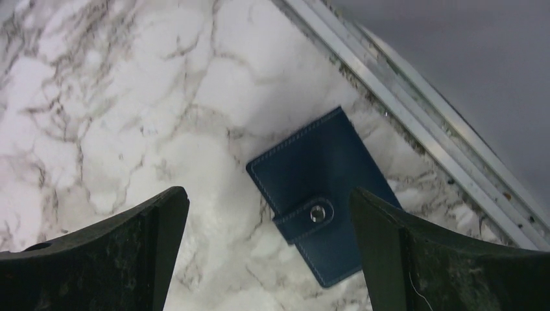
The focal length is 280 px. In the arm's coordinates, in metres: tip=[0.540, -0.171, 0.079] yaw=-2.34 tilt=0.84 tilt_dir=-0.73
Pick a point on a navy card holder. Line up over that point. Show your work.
Navy card holder: at (306, 173)
Going straight down, the gripper lands at: (271, 183)
Gap right in the image ≈ 0.023 m
Gap up in the image ≈ 0.007 m
Image right, in the arm's axes = (cos(yaw), sin(yaw)) = (cos(-2.34), sin(-2.34)) = (-0.696, -0.718)
Image up, in the arm's axes = (-sin(yaw), cos(yaw)) = (0.718, -0.696)
Move = gap right × image right + gap up × image up = 0.023 × (-0.696, -0.718) + 0.007 × (0.718, -0.696) = (-0.011, -0.021) m
New position = tip + move = (0.540, -0.171) + (-0.011, -0.021) = (0.529, -0.192) m
Distance to move = √((-0.011)² + (-0.021)²) = 0.024 m
Lined up before moving (within 0.02 m)? 0.024 ≥ 0.02, so no
